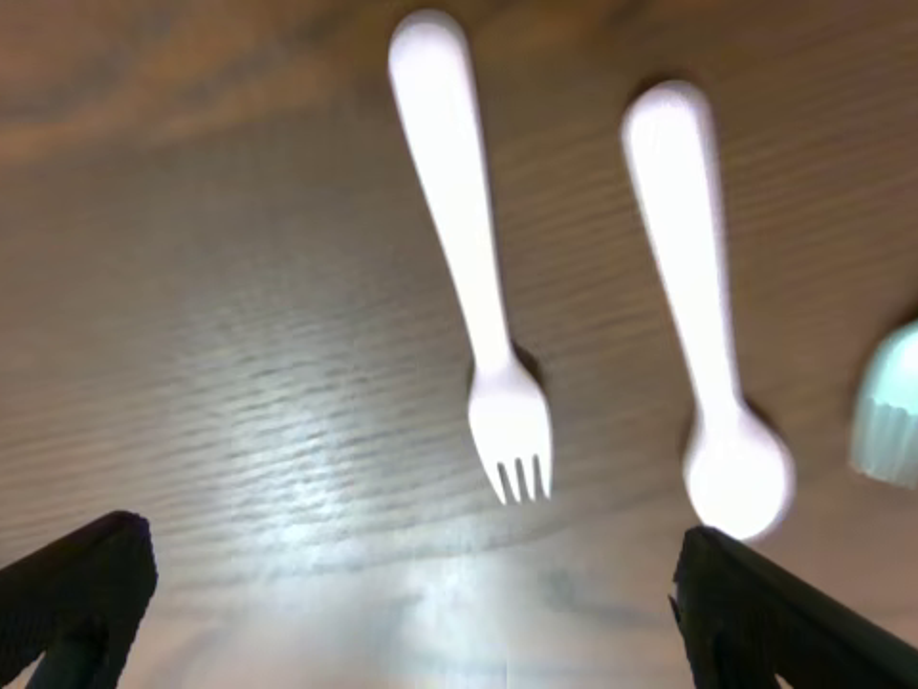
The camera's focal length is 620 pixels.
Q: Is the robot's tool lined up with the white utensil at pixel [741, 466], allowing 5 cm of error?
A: no
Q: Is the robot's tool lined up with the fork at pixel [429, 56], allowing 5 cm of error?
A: no
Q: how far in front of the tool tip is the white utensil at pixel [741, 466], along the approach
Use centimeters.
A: 10.4 cm
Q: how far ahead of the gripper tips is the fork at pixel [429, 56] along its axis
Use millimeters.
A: 122 mm
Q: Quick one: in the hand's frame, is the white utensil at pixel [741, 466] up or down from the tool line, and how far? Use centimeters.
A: down 5.6 cm
